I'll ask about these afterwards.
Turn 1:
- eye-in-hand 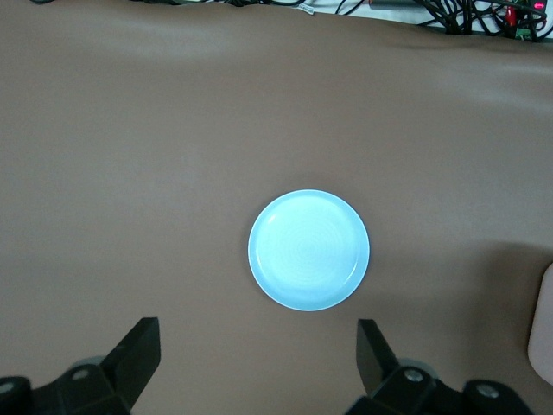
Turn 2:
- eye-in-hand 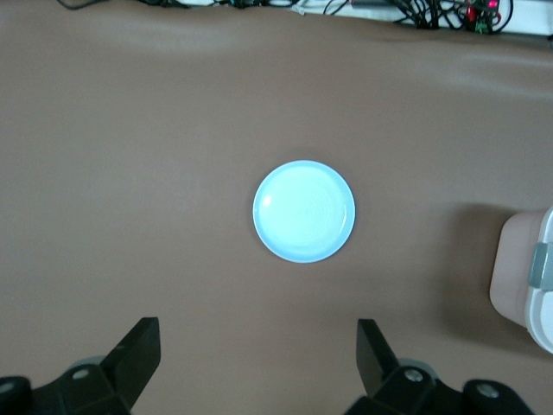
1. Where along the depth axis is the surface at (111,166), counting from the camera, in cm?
64.0
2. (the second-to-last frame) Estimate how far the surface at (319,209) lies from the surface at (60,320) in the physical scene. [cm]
45.2
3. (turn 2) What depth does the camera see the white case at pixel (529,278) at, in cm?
47.4
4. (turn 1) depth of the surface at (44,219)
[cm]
54.2
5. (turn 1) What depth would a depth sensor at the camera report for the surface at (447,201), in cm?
53.1
